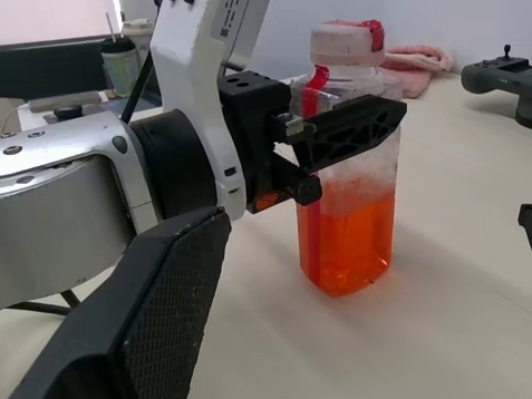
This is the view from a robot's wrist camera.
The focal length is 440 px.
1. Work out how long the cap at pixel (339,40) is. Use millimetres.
36 millimetres
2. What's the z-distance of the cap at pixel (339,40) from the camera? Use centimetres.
21.4 centimetres
